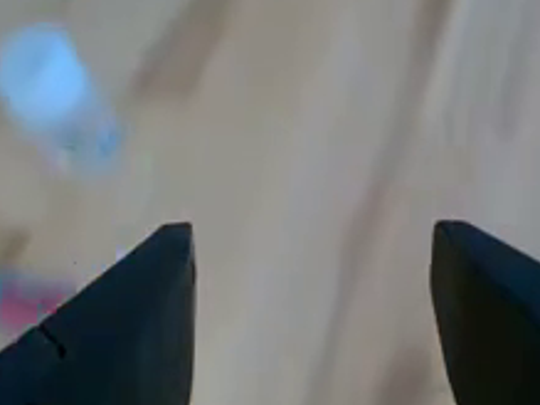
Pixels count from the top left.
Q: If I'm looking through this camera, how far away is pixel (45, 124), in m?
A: 0.291m.
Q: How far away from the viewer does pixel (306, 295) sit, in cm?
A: 29.1cm.
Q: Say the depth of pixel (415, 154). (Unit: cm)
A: 31.1cm.
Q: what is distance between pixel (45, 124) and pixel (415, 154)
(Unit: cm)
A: 14.0cm.
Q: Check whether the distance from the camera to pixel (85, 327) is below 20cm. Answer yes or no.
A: Yes.
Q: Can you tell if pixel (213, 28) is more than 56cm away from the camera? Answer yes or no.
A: No.
